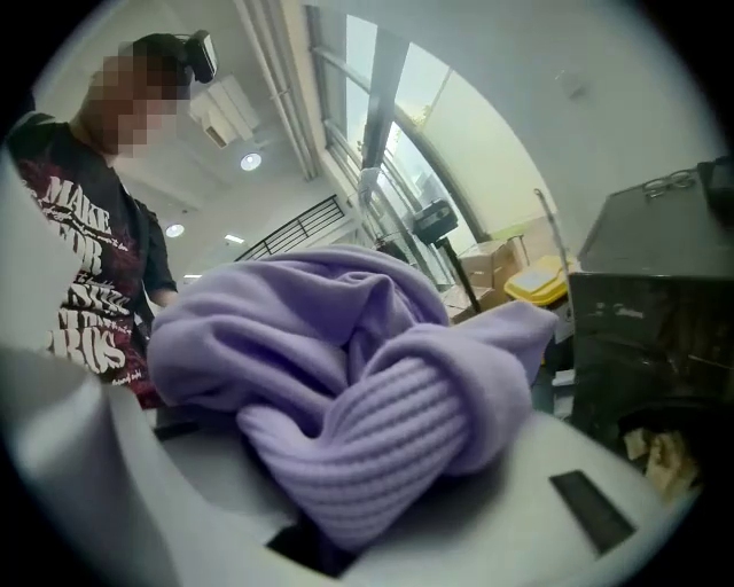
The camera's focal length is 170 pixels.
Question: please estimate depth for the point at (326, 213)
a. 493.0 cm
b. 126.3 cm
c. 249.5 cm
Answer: a. 493.0 cm

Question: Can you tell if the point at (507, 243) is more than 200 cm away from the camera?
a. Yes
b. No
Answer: b. No

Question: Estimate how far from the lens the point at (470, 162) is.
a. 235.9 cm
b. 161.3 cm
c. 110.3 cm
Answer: c. 110.3 cm

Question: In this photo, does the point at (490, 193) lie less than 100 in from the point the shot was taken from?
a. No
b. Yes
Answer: b. Yes

